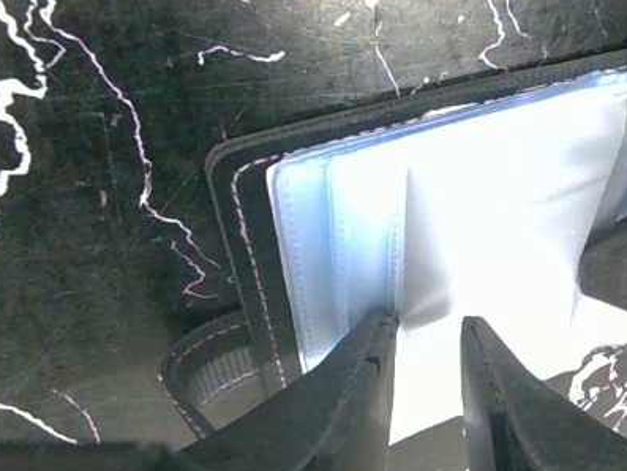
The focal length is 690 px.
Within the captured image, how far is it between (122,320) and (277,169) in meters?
0.043

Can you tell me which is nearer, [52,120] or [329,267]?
[52,120]

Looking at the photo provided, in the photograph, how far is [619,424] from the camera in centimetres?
24.4

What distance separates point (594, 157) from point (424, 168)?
0.132 ft

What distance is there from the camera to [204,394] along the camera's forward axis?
0.146 meters

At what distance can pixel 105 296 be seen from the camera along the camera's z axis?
0.432 ft

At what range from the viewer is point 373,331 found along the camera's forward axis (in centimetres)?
13.1

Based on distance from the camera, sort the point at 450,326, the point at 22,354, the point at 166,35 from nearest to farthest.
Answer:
the point at 166,35 → the point at 22,354 → the point at 450,326

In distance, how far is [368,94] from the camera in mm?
119

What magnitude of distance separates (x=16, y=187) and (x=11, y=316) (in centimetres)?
2.8

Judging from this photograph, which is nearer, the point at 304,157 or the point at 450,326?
the point at 304,157

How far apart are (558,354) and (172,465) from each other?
0.534 ft

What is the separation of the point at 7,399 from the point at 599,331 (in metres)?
0.143

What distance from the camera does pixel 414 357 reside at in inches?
6.32

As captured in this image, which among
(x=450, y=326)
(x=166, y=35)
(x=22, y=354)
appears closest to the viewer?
(x=166, y=35)

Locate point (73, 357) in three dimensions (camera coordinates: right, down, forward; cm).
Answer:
(-4.5, 2.3, 13.9)

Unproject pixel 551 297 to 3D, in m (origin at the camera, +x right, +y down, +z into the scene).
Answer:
(0.060, 0.016, 0.164)

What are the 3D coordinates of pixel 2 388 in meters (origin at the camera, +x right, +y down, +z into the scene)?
(-0.057, 0.029, 0.139)

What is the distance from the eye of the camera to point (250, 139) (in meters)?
0.118

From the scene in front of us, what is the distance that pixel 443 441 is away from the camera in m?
0.207

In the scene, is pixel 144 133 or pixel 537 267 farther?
pixel 537 267

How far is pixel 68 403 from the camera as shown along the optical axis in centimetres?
14.7
